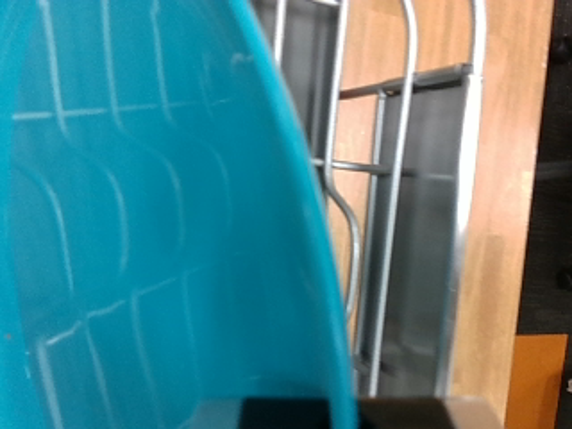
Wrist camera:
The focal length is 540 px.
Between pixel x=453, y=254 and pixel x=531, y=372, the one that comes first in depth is pixel x=453, y=254.
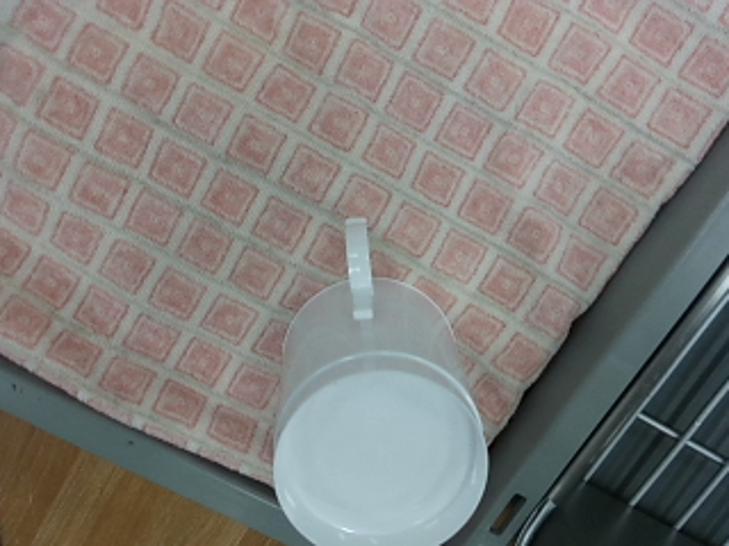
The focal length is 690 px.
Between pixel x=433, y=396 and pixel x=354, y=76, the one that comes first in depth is pixel x=433, y=396.
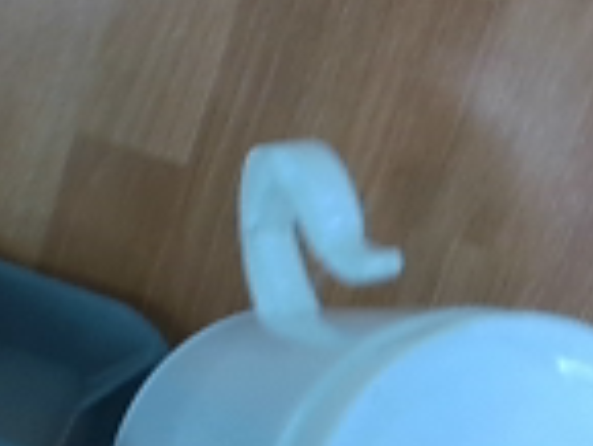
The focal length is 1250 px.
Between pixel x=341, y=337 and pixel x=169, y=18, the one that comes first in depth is pixel x=341, y=337.
